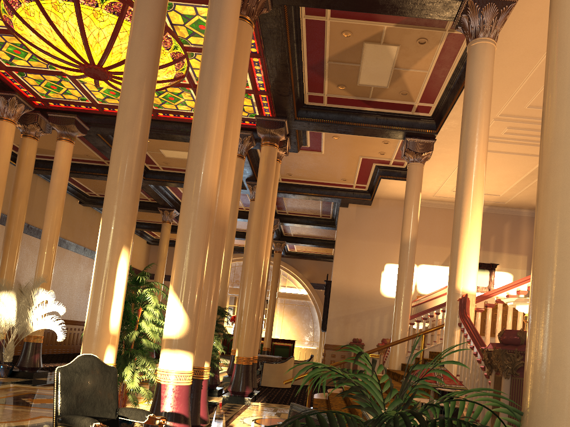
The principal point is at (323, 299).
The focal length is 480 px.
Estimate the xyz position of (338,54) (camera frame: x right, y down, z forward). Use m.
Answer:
(0.20, -4.14, 8.18)

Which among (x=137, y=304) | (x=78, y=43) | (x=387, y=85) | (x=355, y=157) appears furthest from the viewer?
(x=355, y=157)

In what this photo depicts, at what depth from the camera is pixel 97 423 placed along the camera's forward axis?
320cm

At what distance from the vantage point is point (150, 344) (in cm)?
574

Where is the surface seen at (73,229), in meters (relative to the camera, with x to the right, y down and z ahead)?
(-9.75, -2.74, 18.84)

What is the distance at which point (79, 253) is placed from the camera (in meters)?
19.5

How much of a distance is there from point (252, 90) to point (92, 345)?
6.60 m

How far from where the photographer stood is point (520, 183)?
1361 cm

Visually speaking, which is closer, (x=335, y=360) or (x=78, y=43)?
(x=78, y=43)

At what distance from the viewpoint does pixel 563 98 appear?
1.75 metres

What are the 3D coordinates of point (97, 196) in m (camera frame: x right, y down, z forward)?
(-8.79, -4.00, 18.75)

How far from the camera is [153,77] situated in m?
5.35

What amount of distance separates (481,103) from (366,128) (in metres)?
4.36

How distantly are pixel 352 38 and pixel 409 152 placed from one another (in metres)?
3.22

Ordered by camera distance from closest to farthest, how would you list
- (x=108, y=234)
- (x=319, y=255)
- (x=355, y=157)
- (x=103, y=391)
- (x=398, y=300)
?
(x=103, y=391), (x=108, y=234), (x=398, y=300), (x=355, y=157), (x=319, y=255)

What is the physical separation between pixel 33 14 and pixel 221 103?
4.49m

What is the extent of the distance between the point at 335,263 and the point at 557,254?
46.9 ft

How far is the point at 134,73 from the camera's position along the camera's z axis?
522 cm

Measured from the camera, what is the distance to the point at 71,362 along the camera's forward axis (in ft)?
11.5

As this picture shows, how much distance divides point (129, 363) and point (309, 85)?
20.8 feet

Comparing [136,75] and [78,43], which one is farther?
[78,43]

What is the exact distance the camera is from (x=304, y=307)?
1060 inches
